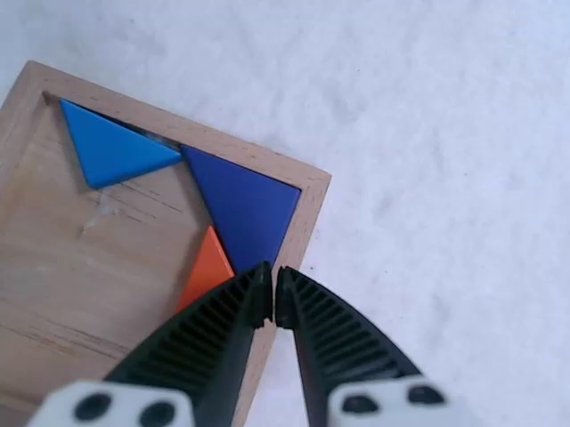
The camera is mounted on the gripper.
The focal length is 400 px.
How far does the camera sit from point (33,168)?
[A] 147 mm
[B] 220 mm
A
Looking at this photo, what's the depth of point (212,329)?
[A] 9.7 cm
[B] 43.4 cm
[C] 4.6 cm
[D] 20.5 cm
A
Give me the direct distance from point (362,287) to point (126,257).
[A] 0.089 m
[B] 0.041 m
A
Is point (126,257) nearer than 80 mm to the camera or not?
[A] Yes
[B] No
B
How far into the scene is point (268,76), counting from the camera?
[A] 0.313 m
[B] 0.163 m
B
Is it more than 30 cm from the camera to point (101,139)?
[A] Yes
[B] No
B
